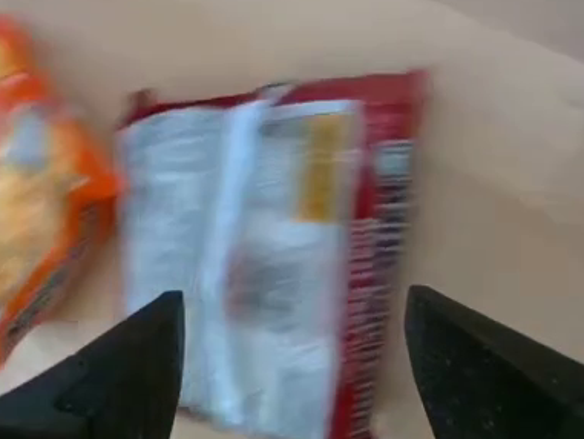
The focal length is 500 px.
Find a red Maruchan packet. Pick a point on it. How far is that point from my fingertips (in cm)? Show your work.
Where the fingertips would meet: pixel (296, 315), depth ≈ 10.9 cm
Red Maruchan packet: pixel (265, 207), depth ≈ 16.7 cm
Forward = object depth − fingertip depth = 16.7 − 10.9 = 5.8 cm
Right of the fingertips ≈ -0.5 cm
Down from the fingertips ≈ -2.6 cm
Straight-line distance = √(forward² + right² + down²) = √(5.8² + (-0.5)² + (-2.6)²) = 6.4 cm
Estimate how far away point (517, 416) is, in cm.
6.9
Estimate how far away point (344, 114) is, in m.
0.160
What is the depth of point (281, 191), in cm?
16.4
